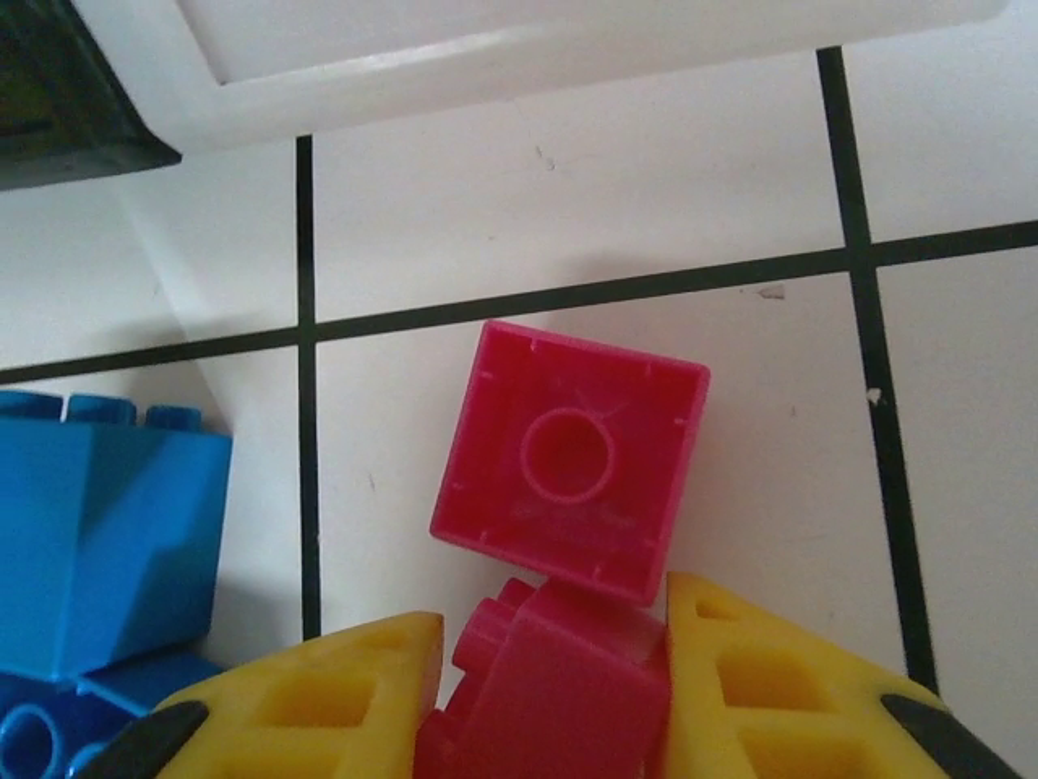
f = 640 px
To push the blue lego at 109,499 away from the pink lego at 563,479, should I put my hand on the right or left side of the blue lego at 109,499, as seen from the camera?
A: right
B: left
A: right
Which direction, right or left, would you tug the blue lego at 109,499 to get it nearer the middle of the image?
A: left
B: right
B: right
